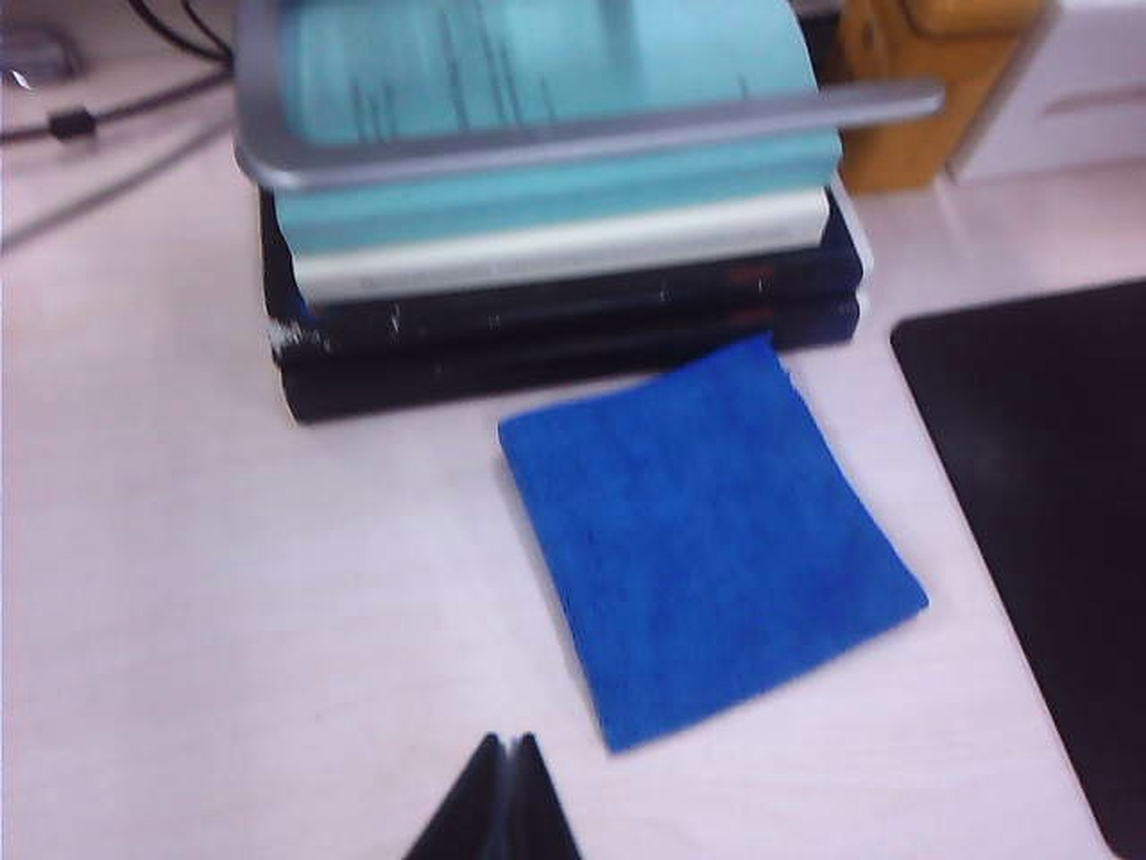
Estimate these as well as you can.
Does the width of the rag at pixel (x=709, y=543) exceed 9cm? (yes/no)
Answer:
yes
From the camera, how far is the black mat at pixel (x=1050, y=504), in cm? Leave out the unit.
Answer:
40.5
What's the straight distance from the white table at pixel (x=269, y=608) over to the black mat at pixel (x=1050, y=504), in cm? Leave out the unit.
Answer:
37.7
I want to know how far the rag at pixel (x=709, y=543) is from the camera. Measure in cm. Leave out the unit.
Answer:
37.9
